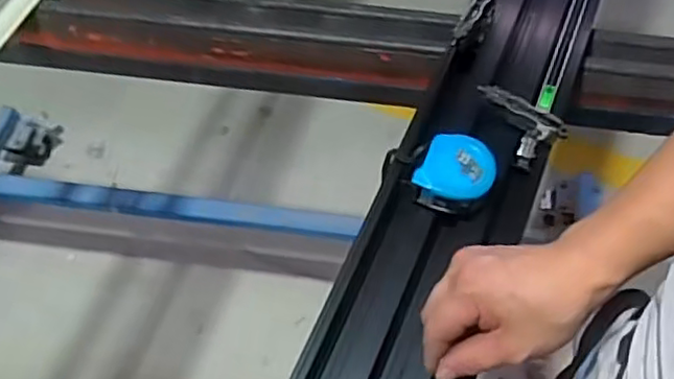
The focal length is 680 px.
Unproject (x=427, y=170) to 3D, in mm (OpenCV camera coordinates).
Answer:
(80, -17, 589)

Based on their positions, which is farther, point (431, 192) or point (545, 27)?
point (545, 27)

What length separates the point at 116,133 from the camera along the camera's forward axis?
70.35 inches

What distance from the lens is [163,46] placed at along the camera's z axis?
825 mm

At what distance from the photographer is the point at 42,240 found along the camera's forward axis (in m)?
1.68

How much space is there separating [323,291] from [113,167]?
66.5cm

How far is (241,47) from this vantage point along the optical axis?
80.0cm

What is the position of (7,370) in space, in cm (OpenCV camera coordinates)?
(-67.8, 37.5, 151.8)

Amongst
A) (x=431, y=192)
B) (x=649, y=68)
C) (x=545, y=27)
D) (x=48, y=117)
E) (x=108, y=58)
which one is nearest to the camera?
(x=431, y=192)

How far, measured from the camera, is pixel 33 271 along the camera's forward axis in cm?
163.5

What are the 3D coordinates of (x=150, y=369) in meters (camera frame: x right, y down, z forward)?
(-0.387, 0.378, 1.502)

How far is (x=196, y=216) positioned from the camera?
1266 millimetres

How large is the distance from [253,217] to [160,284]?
451 mm

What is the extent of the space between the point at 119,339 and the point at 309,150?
0.64 metres

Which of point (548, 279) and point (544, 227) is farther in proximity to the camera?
point (544, 227)

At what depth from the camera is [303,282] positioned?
156.1cm

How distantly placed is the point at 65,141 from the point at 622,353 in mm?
1608

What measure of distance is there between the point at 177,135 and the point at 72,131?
252 mm

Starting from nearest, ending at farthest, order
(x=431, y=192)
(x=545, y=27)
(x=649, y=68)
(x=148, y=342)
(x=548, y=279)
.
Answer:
(x=548, y=279), (x=431, y=192), (x=649, y=68), (x=545, y=27), (x=148, y=342)

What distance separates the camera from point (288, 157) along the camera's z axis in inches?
71.54

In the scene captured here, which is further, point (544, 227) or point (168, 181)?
point (168, 181)

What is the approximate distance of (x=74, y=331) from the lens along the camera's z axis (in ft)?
5.09
